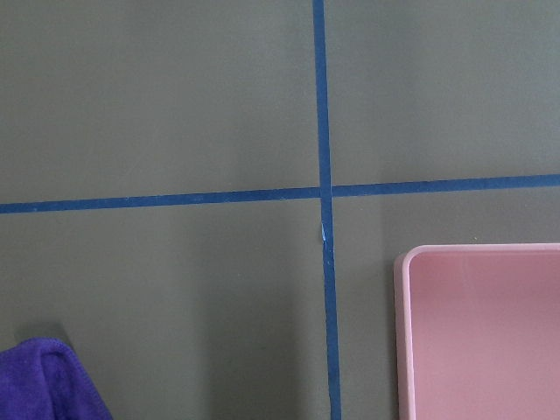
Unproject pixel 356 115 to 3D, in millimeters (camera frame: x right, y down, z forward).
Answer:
(70, -86, 373)

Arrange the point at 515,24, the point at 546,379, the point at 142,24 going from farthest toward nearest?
1. the point at 142,24
2. the point at 515,24
3. the point at 546,379

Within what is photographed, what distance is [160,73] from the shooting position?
1.308 feet

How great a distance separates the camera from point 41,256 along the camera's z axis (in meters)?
0.403

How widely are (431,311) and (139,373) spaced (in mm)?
275

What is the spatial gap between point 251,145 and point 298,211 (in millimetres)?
77

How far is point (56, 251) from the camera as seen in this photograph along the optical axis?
1.316 ft

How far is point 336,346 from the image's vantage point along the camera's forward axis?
1.188 feet

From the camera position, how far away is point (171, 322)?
0.383 metres

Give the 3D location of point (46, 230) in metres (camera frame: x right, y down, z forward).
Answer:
(-0.234, 0.022, 0.404)

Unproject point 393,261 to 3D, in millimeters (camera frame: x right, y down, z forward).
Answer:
(100, 47, 361)

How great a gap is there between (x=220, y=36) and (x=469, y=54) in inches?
9.12

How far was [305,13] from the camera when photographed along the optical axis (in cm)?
38.4

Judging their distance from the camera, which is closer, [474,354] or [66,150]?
[474,354]

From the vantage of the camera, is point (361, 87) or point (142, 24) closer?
point (361, 87)

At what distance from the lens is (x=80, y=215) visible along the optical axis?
400 mm

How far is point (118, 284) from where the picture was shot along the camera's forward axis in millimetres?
391

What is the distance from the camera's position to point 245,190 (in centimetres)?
38.2

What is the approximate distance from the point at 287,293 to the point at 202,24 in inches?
10.71

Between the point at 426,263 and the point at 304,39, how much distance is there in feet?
0.770

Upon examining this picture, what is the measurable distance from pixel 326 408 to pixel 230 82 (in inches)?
12.34

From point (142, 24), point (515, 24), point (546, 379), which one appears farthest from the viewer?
point (142, 24)

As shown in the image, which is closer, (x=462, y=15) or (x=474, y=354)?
(x=474, y=354)
